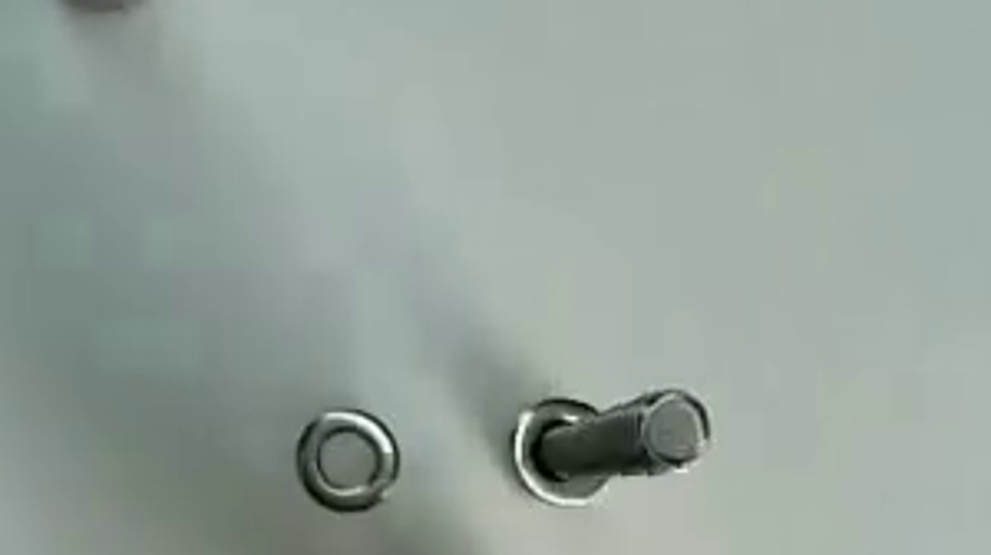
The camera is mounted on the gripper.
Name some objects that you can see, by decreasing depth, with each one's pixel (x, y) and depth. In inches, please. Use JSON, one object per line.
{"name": "metal washer", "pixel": [328, 424], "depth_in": 5.1}
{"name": "metal washer", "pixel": [550, 414], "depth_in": 5.1}
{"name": "silver metal bolt", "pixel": [566, 450], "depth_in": 4.2}

